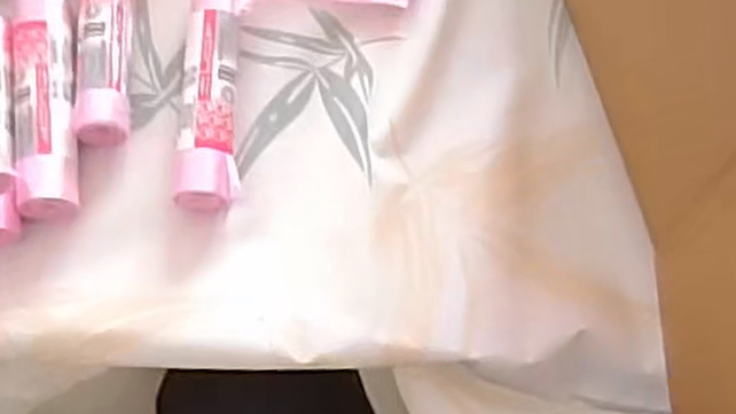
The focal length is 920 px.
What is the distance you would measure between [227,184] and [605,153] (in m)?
0.191

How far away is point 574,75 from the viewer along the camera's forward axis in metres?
0.488

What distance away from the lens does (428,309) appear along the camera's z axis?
433mm

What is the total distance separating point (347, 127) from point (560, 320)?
139mm

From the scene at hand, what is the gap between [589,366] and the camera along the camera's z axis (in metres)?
0.433

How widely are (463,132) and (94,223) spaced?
191 mm

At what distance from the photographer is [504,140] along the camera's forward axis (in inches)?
18.58

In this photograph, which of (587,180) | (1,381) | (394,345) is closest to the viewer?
(394,345)

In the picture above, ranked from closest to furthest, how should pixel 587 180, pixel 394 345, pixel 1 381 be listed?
pixel 394 345 < pixel 587 180 < pixel 1 381

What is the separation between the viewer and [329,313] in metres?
0.432

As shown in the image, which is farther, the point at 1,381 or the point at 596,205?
the point at 1,381

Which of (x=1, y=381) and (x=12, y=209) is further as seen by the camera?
(x=1, y=381)

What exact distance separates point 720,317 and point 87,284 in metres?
0.283

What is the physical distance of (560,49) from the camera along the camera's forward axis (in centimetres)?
49.4

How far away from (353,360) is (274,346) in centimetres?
3.7

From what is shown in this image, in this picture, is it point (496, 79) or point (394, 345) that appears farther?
point (496, 79)

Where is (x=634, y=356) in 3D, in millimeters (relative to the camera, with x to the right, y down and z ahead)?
(122, 68, 434)

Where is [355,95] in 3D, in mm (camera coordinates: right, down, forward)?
(-6, -58, 475)

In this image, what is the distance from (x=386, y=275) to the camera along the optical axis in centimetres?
44.0

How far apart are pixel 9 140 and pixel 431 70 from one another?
217 mm

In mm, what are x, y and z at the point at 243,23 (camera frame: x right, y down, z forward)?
(-66, -97, 483)

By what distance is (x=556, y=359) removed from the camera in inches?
16.82

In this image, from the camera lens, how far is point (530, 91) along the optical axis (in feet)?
1.589
